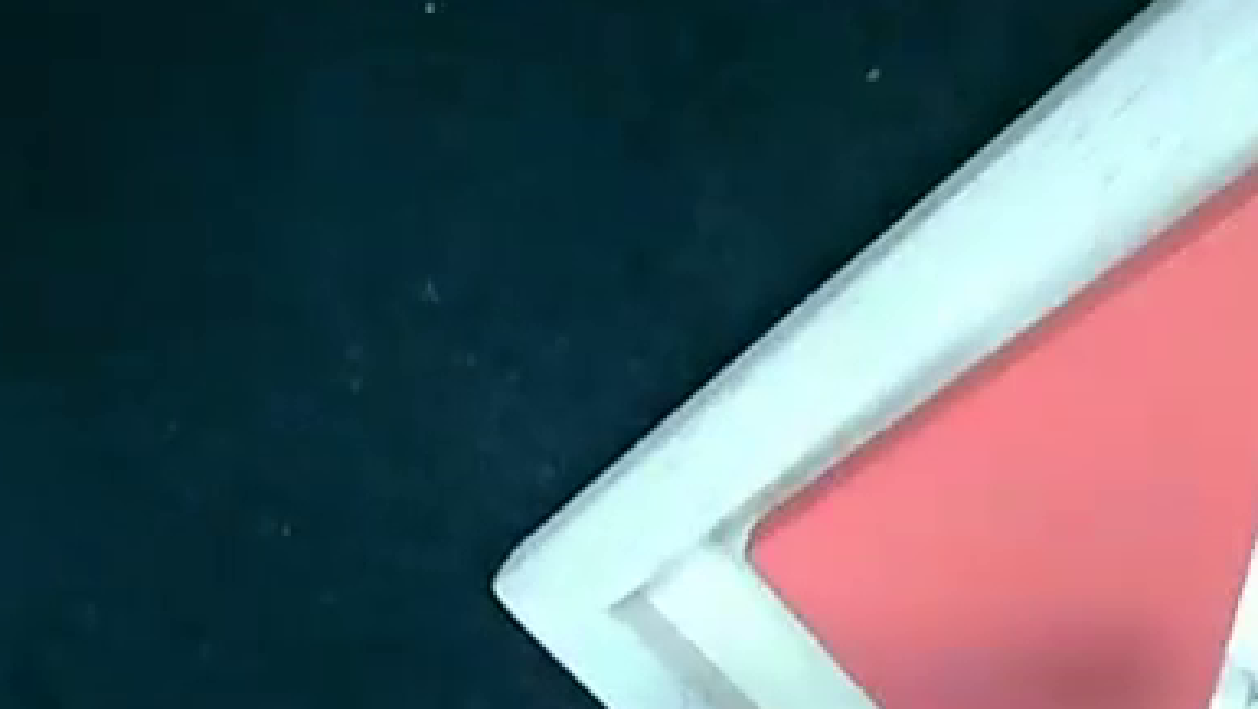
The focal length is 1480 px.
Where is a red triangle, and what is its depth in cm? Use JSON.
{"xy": [1089, 527], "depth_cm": 15.4}
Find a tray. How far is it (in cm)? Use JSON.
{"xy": [991, 233], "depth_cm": 14.2}
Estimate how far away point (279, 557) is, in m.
0.18
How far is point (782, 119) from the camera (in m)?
0.14
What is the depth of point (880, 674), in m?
0.17
